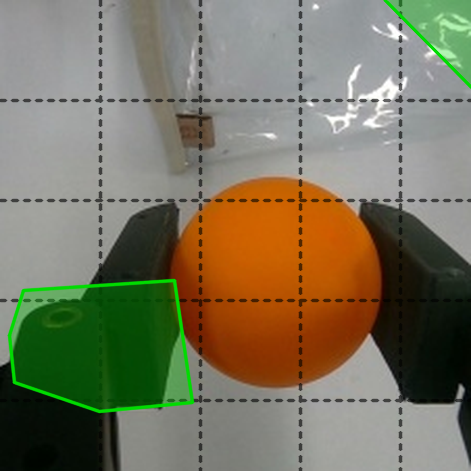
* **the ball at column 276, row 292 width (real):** 4.2 centimetres
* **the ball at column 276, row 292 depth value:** 8.5 centimetres
